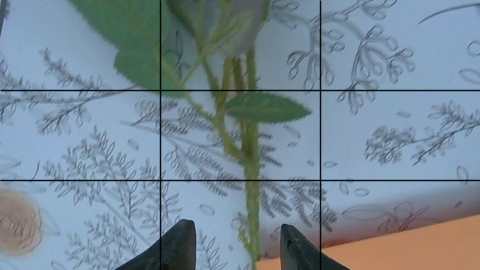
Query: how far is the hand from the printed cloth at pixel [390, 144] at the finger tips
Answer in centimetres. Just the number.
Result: 8.3
